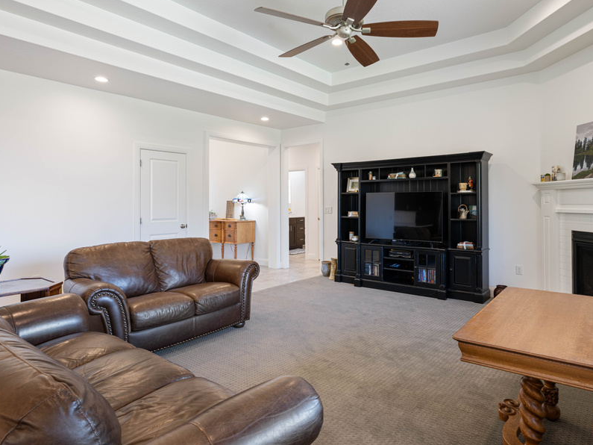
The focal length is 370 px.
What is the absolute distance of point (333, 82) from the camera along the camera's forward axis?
543 centimetres

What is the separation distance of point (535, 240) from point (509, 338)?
138 inches

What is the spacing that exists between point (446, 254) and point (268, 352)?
2.76 metres

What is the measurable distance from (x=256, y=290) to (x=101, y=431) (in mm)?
4435

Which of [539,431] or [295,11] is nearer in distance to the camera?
[539,431]

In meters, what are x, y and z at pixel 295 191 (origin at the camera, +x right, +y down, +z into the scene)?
(-0.01, -0.84, 9.82)

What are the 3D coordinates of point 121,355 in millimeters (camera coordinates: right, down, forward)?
(-886, 674, 1974)

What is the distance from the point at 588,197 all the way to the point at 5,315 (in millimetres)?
4789

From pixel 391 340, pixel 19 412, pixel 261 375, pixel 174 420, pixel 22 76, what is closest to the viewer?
pixel 19 412

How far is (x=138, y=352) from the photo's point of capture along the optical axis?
6.65ft

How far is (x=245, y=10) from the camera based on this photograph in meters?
3.71

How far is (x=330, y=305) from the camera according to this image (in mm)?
4470

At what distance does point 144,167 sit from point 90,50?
5.90 ft

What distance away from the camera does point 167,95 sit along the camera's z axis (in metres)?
4.86

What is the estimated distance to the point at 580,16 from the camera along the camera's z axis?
3.24 metres

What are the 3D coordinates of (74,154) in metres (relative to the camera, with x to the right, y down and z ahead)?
(-2.63, -0.81, 4.60)

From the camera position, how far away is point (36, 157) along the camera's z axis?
4.33m

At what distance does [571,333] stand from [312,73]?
15.0 ft

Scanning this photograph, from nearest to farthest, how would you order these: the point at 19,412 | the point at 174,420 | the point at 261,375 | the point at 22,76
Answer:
the point at 19,412 → the point at 174,420 → the point at 261,375 → the point at 22,76

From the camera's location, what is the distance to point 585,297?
205cm

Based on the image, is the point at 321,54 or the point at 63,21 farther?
the point at 321,54

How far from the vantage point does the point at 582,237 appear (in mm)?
3571

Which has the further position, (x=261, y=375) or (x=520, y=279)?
(x=520, y=279)
